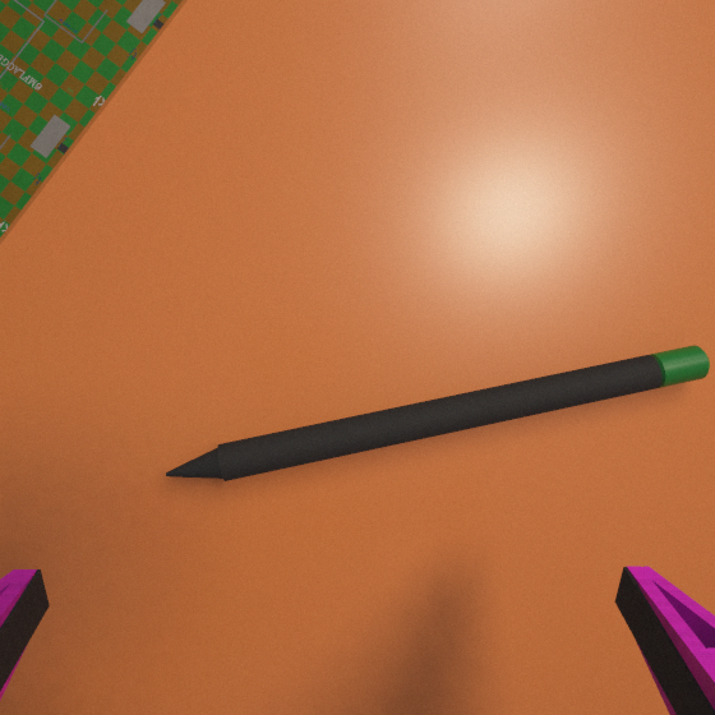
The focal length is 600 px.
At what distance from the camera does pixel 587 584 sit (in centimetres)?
16.0

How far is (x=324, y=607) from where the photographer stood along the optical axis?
6.01 inches

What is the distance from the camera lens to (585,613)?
15.9 cm

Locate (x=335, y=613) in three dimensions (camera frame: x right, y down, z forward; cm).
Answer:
(-0.6, 6.5, 15.3)

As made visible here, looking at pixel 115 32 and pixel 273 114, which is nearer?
pixel 273 114

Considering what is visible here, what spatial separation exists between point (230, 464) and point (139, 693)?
0.063m

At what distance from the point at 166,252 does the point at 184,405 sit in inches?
1.51

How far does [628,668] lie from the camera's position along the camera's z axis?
161 mm

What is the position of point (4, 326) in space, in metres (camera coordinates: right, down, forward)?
(-0.085, -0.008, 0.145)

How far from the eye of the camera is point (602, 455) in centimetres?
16.0

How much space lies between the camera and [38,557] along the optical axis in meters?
0.146

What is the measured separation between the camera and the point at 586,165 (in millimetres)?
159

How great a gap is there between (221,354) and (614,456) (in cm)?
10.7

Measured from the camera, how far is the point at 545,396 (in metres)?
0.149

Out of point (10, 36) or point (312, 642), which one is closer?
point (312, 642)
